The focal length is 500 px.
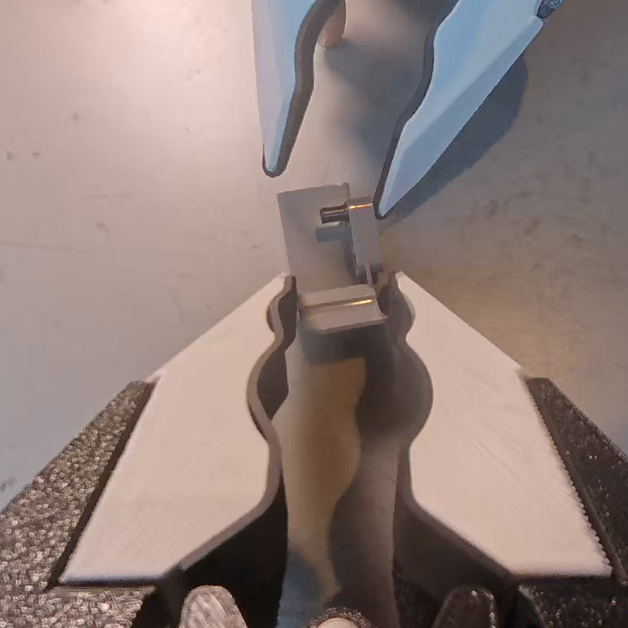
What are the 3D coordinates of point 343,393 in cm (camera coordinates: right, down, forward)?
(1.0, 2.5, 15.0)

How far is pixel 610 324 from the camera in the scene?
0.145m

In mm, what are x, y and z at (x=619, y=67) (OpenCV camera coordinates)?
(107, -86, 170)

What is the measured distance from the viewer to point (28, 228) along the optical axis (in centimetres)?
18.3

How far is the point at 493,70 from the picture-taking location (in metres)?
0.128

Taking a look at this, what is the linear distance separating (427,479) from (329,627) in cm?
2.6

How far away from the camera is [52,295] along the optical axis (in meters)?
0.174

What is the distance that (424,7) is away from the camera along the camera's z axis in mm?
189

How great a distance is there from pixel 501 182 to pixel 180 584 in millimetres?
150

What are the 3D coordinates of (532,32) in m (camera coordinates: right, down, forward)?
(0.055, -0.069, 0.123)

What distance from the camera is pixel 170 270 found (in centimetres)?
17.1

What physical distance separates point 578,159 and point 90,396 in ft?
0.575

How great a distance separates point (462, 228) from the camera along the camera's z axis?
0.527ft

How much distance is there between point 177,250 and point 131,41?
0.299 feet

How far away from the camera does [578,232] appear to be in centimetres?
15.5

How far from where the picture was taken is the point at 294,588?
0.136 m
